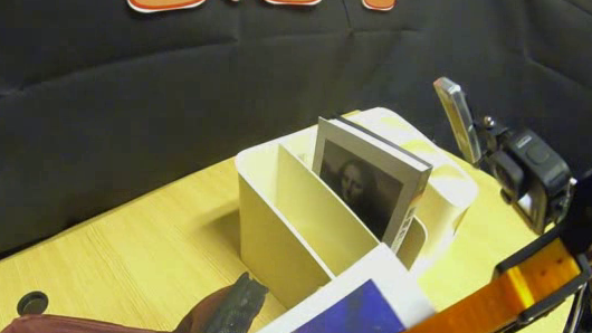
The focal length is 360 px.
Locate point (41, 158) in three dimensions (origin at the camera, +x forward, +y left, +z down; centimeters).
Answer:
(39.9, 33.8, -2.8)

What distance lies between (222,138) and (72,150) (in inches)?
11.44

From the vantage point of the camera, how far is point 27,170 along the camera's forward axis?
390mm

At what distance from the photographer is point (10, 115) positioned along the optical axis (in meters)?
0.332

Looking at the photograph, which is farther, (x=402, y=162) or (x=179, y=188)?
(x=179, y=188)

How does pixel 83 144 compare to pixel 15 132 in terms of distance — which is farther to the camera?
pixel 83 144

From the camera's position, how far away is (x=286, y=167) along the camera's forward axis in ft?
1.700

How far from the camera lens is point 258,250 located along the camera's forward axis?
49.6 centimetres

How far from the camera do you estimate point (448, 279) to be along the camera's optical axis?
1.851 feet

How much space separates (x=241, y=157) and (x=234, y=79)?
19.9 centimetres

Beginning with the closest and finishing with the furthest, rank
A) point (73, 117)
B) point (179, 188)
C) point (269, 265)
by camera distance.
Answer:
point (73, 117) → point (269, 265) → point (179, 188)

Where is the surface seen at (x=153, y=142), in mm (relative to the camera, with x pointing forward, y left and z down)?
(545, 225, -49)

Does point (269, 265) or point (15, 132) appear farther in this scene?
point (269, 265)

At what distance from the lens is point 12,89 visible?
12.56 inches

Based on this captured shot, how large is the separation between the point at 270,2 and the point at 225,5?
0.093 meters

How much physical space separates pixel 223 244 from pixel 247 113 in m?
0.280

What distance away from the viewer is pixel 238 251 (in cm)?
56.1

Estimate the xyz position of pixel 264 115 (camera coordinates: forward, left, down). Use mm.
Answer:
(711, 58, -115)

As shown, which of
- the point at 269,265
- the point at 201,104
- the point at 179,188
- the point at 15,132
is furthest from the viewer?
the point at 179,188

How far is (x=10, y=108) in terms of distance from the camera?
329 mm

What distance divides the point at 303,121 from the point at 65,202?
0.542 meters

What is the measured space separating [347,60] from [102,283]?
0.729 metres

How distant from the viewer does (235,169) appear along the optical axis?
753 millimetres
